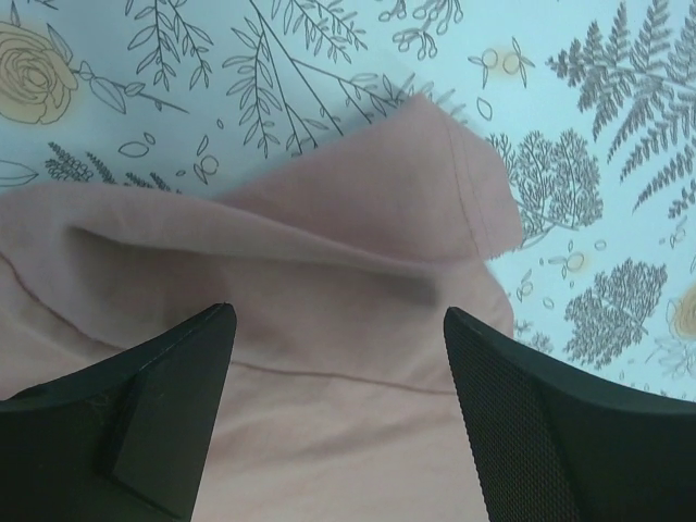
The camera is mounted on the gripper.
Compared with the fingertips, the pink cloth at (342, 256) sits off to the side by 2 millimeters right.
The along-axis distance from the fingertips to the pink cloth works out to 24 millimeters.
